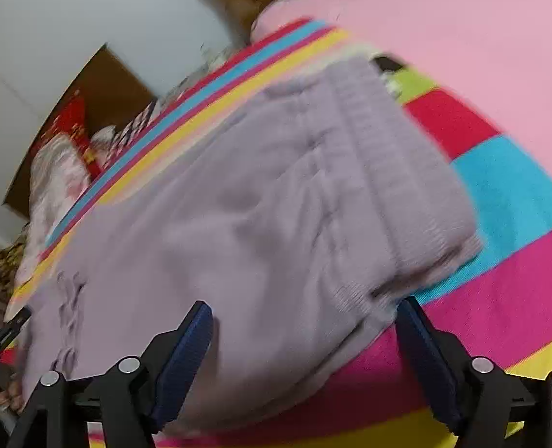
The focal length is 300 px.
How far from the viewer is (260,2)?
1.134m

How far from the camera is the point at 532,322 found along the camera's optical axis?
7.6 centimetres

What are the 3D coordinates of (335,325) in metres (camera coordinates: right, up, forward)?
(0.021, -0.036, 0.102)

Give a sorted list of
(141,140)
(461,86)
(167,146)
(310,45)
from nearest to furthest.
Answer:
(461,86), (310,45), (167,146), (141,140)

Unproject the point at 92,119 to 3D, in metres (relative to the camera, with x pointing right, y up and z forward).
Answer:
(-1.111, 0.622, 1.477)

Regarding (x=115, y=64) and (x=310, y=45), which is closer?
(x=310, y=45)

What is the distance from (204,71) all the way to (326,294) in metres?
1.544

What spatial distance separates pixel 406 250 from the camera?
10.0 cm

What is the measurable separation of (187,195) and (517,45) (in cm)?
44.3

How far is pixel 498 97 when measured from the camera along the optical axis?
22.7 centimetres

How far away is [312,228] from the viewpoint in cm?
12.5

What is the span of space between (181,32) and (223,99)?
1.358 m

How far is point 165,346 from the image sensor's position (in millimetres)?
86

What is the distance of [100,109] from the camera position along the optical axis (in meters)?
1.453

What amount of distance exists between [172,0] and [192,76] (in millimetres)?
465

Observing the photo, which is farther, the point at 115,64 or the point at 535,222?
the point at 115,64

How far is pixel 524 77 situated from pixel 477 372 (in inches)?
13.53

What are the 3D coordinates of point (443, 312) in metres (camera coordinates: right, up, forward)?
(0.064, -0.034, 0.099)

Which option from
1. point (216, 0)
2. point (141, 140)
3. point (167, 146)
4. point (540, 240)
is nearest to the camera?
point (540, 240)

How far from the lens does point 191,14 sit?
1.253 m

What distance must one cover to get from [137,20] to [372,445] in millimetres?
1786

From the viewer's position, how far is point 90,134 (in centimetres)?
151.4
